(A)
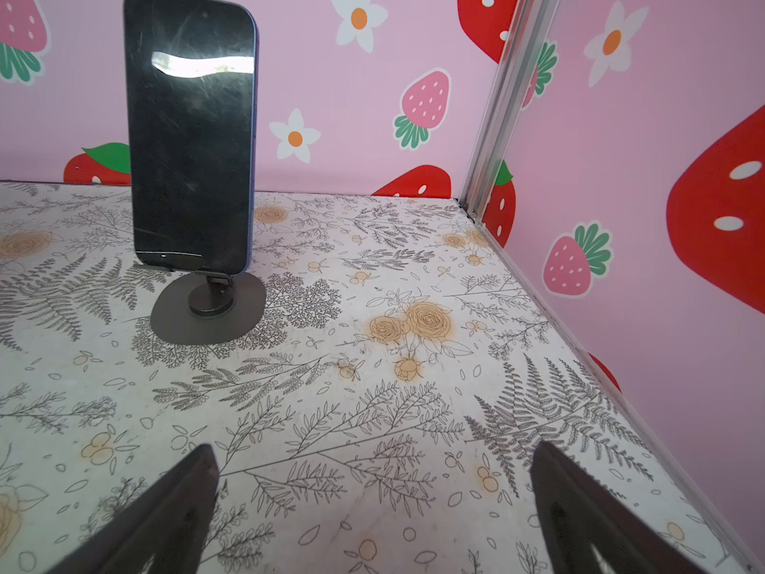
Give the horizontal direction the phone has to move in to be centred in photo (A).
right
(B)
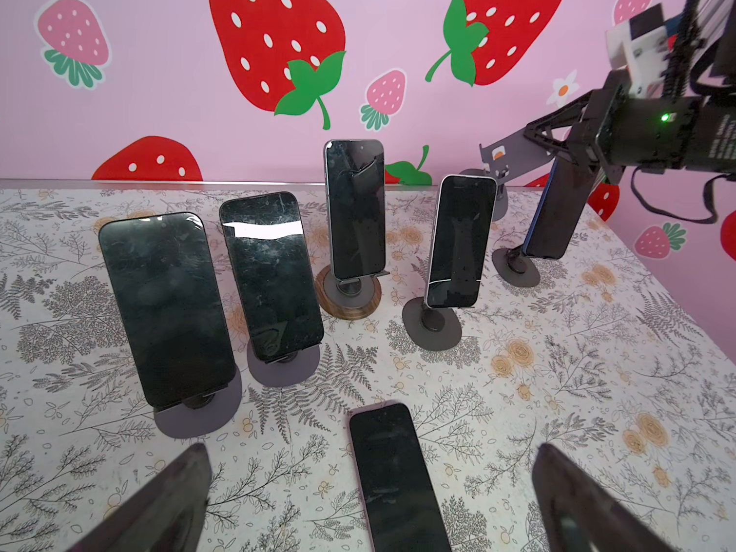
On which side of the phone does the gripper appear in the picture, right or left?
right
